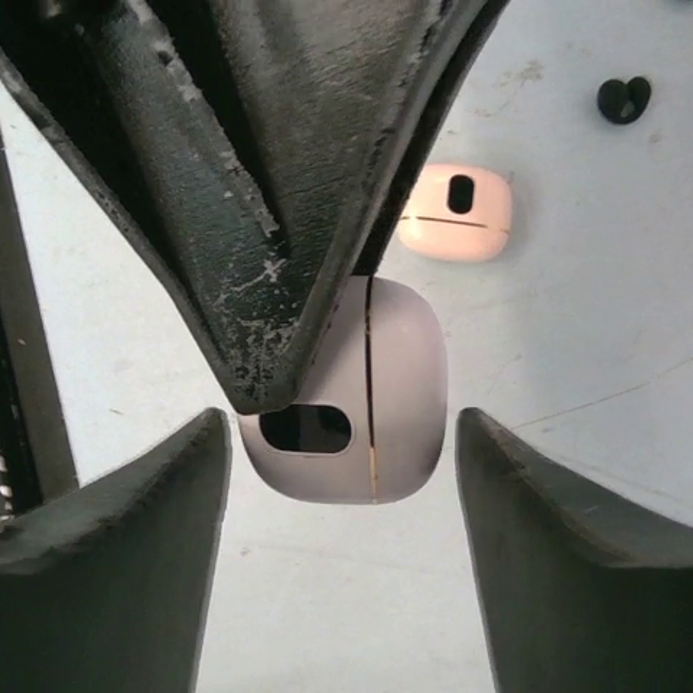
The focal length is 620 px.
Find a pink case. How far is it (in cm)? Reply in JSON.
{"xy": [458, 237], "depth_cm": 28.7}
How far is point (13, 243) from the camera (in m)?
0.307
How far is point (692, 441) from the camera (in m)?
0.310
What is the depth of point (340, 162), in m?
0.087
